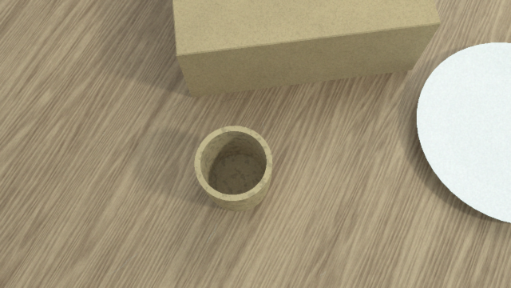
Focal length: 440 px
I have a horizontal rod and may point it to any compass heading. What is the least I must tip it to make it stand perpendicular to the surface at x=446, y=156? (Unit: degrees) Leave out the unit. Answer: 70
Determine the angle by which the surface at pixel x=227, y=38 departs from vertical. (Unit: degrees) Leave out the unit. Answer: 90
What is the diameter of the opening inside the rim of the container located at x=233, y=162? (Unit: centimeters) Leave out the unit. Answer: 4.2
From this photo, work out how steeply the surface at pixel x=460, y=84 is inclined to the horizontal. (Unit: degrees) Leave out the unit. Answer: 18
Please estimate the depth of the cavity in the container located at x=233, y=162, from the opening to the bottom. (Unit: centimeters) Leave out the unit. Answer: 4.5
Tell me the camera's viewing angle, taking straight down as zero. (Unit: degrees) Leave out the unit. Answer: 19
